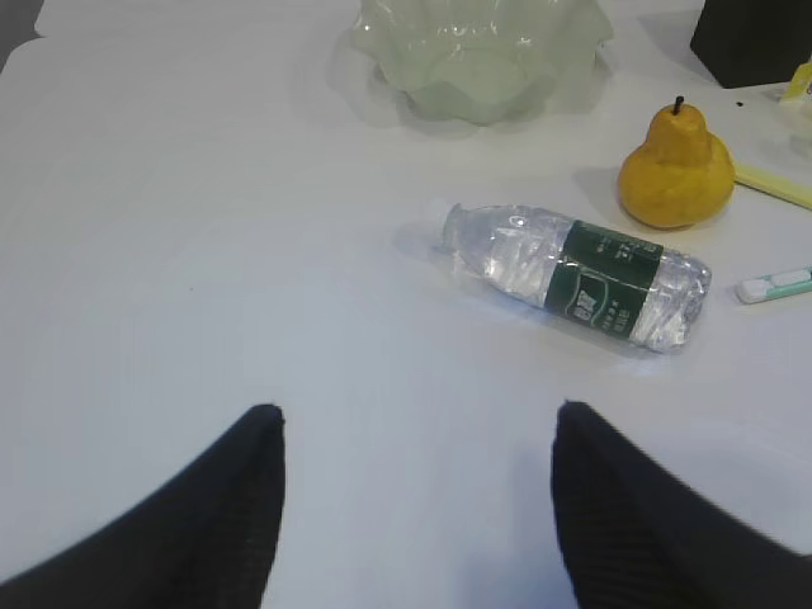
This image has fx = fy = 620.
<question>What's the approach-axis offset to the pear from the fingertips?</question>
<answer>12.5 in</answer>
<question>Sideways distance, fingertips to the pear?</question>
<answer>6.9 in right</answer>
